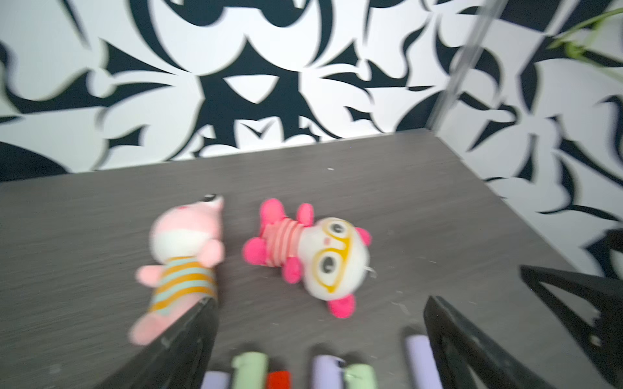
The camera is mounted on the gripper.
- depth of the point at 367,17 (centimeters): 50
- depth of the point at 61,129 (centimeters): 43
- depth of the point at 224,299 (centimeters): 34
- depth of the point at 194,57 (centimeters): 43
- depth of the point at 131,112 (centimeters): 46
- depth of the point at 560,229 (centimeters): 50
